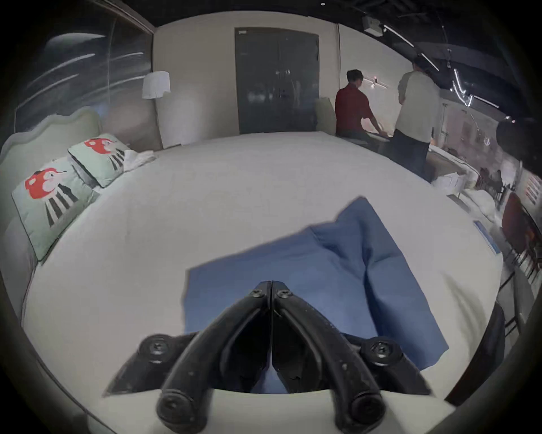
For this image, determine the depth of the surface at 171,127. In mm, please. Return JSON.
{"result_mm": 1981}
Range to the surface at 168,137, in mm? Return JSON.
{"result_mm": 2040}
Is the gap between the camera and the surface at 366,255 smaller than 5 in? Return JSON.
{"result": false}
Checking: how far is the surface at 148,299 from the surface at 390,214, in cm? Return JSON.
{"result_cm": 43.7}
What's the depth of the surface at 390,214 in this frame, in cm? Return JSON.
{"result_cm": 27.6}
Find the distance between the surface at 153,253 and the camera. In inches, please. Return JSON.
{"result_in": 8.2}
